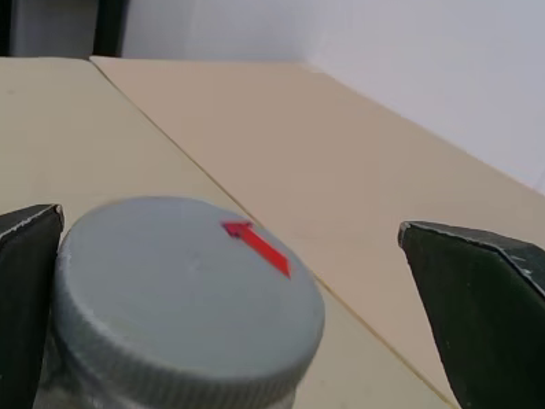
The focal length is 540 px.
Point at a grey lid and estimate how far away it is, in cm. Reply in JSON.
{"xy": [170, 309], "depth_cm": 7.8}
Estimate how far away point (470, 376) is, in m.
0.080
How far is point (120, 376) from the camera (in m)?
0.072
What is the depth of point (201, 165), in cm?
52.0
